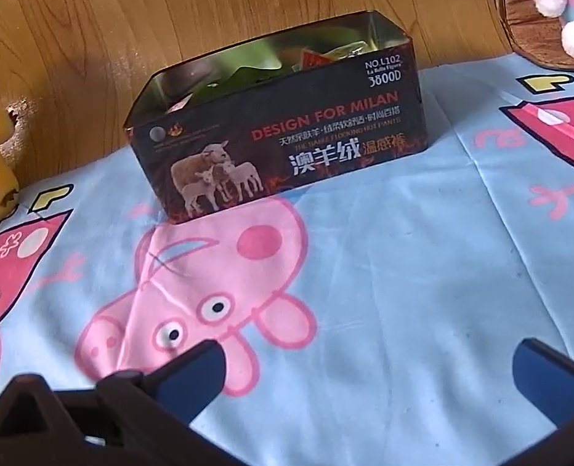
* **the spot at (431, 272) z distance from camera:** 23.3 cm.
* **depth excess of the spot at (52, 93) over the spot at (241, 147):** 19.4 cm.
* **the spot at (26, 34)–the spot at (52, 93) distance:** 8.4 cm.
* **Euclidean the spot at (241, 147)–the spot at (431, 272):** 14.7 cm.
